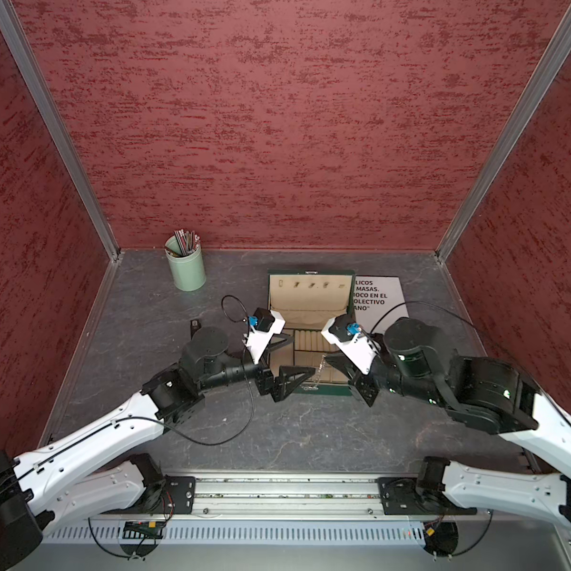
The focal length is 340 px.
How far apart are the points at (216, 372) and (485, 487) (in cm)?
49.2
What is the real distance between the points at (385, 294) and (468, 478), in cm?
54.6
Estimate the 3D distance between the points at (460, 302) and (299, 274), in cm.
64.2
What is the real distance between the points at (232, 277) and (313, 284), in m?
0.346
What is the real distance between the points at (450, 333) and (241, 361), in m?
0.718
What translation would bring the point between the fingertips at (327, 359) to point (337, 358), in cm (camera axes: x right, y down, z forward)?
0.9, -1.0, -4.2
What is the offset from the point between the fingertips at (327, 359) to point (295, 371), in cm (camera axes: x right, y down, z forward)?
-6.2, 1.3, -3.8
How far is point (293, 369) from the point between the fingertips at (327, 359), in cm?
7.5
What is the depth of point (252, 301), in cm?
111.2
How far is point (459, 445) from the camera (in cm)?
83.2
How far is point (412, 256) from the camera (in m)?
1.227
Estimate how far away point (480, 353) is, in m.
1.038
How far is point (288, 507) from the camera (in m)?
0.744
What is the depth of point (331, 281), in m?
0.923
